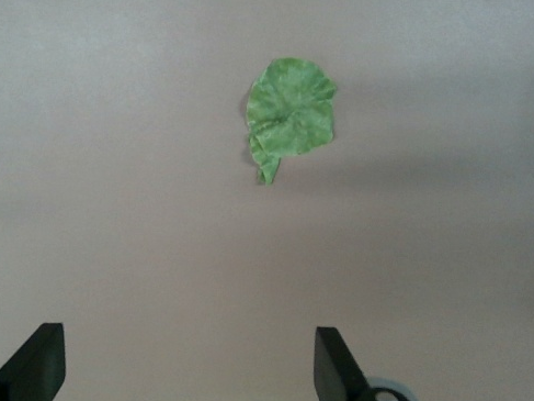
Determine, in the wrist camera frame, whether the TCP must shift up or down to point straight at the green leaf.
For the fingers to point right at the green leaf, the wrist-cam view says move up.

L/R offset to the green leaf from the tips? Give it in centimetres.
Lining my fingers up with the green leaf takes a sideways move of 9.5 cm to the right.

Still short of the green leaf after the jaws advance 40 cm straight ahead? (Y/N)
N

